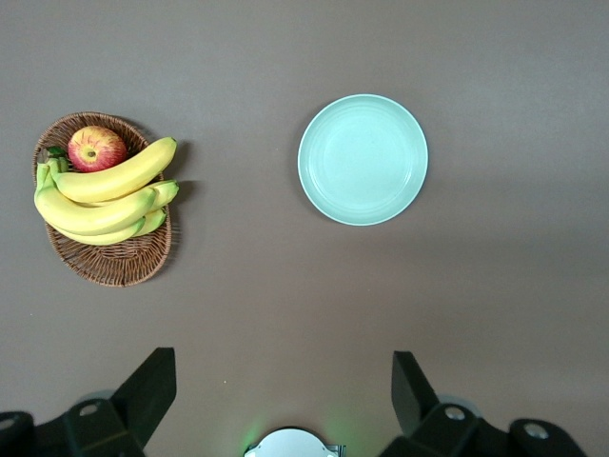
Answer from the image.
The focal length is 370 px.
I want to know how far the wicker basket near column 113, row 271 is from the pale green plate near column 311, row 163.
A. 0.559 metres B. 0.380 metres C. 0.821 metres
B
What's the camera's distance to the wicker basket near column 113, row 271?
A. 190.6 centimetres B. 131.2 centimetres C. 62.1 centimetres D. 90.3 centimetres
C
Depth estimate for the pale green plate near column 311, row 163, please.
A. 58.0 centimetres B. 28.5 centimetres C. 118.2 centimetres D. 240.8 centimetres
A
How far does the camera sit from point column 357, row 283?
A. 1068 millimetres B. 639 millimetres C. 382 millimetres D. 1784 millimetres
B
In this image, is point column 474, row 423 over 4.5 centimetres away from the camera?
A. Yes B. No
A
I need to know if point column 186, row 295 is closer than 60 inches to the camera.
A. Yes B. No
A
